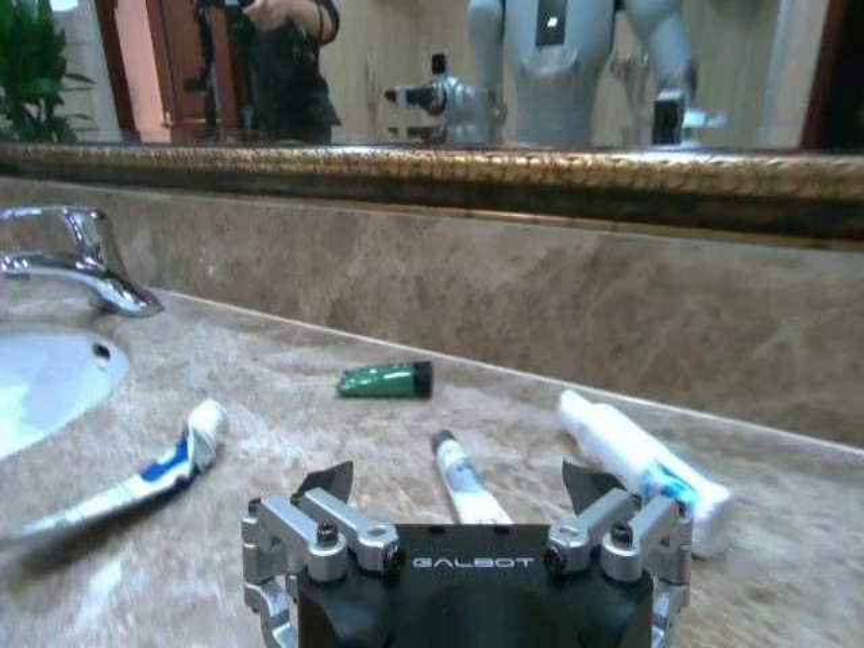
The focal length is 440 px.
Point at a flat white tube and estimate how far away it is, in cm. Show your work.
Location: (455, 473)
Endpoints: (448, 494), (477, 475)
Span in the image = √((477 − 448)² + (494 − 475)²) = 35 px
True span ≈ 2.4 cm
Depth = focal length × true span / span in the image = 440 × 2.4 / 35 = 30.2 cm
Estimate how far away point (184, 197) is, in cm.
65.6
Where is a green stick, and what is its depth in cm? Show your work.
Location: (385, 382)
Endpoints: (340, 380), (432, 380)
Span in the image = 432 − 340 = 92 px
True span ≈ 9.6 cm
Depth = focal length × true span / span in the image = 440 × 9.6 / 92 = 45.9 cm
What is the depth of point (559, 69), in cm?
112.4
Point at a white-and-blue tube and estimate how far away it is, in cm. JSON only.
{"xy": [132, 492], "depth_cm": 32.3}
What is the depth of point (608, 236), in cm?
41.2
